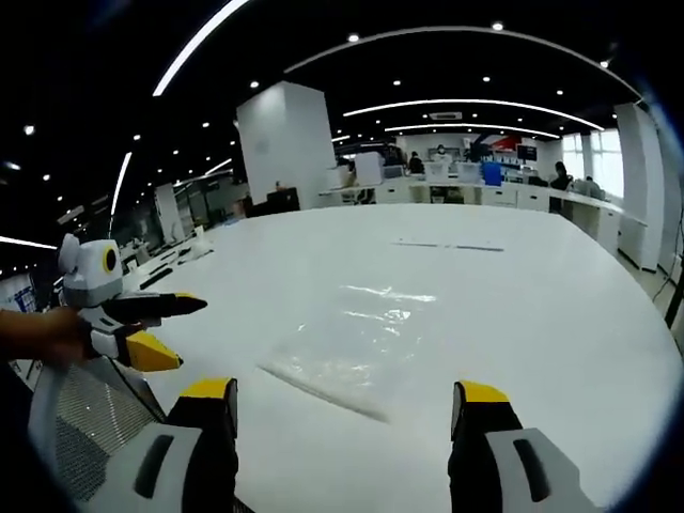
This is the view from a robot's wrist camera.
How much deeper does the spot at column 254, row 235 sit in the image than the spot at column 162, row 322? 0.599 m.
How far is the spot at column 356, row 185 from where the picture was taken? 2.556 m.
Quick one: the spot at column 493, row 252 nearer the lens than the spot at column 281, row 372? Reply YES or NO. NO.
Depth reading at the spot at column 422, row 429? 0.153 m.
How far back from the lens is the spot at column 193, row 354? 0.279 m.
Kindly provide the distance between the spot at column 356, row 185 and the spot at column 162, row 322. 2.537 m.
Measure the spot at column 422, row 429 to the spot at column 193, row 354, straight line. 0.327 m.
